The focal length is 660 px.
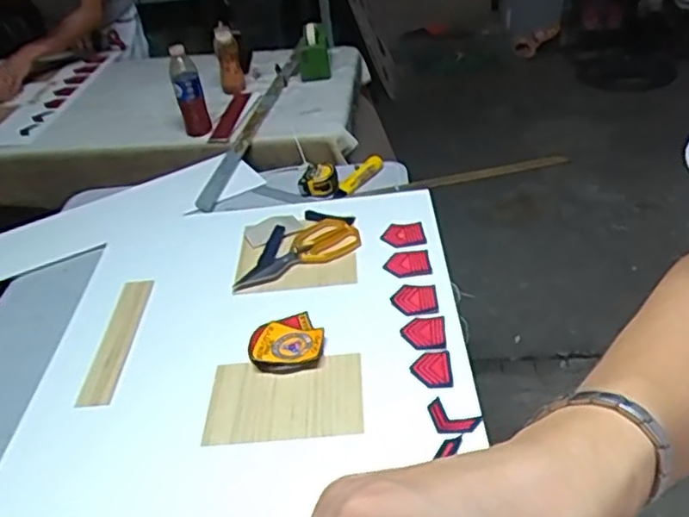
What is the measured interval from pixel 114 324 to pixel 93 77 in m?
1.324

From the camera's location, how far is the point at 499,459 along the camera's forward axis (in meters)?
0.218

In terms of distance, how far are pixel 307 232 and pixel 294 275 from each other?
102 millimetres

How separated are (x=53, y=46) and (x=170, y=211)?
1.075 meters

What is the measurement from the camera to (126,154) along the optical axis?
158.7 cm

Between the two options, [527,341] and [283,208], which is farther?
[527,341]

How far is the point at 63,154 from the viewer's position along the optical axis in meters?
1.583

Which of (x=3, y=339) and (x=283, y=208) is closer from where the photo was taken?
(x=3, y=339)

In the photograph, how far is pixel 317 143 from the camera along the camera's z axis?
1.455 meters

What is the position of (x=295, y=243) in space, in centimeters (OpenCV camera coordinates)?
(-8.1, -2.5, 111.0)

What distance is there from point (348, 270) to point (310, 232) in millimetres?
97

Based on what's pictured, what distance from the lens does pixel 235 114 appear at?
63.32 inches

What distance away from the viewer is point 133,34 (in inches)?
88.72

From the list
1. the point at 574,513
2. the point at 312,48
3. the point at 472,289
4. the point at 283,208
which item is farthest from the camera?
the point at 472,289

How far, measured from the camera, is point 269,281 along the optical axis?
3.443 ft

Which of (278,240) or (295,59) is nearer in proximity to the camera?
(278,240)

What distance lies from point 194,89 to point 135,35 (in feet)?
3.023

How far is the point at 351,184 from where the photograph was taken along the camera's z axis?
126.3cm

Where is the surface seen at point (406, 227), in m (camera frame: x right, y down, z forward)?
(0.106, -0.053, 1.124)

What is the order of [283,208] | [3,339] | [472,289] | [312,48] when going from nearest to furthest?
[3,339] < [283,208] < [312,48] < [472,289]

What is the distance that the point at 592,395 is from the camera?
26.0 centimetres

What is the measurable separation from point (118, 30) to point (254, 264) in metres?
1.533

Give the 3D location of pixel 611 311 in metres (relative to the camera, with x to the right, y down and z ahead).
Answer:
(0.773, 0.153, 1.917)
